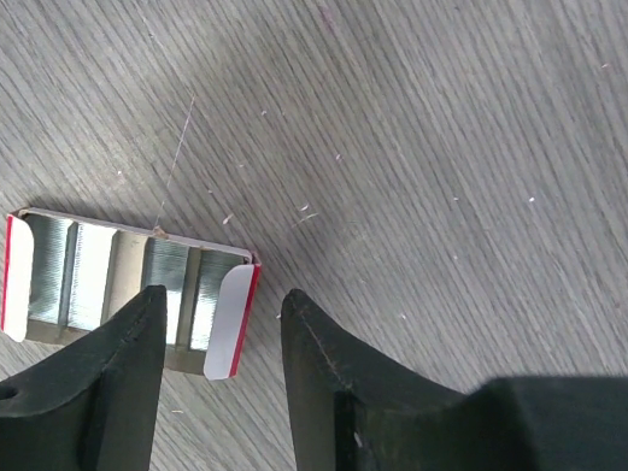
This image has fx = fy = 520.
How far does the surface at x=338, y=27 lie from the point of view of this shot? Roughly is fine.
13 cm
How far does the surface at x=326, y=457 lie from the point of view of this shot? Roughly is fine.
8 cm
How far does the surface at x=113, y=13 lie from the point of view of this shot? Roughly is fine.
13 cm
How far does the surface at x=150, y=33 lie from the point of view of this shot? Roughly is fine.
13 cm
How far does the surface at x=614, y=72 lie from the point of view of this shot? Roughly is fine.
15 cm
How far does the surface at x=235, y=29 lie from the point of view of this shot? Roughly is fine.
13 cm
